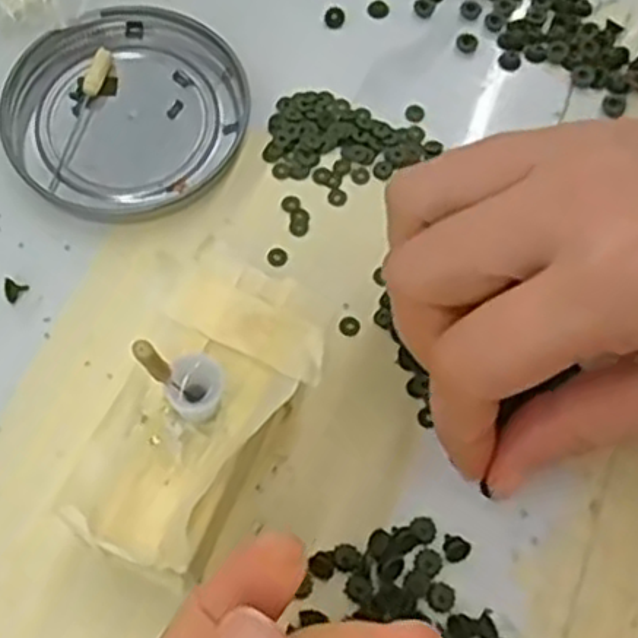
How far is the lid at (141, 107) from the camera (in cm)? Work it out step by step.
Edges: (0, 112), (250, 112)
Real size ≈ 8.2 cm
Size in the image = 250 − 0 = 250 px
Focal length ≈ 900 px
Distance = focal length × real size ÷ size in the image = 900 × 8.2 ÷ 250 = 29.5 cm
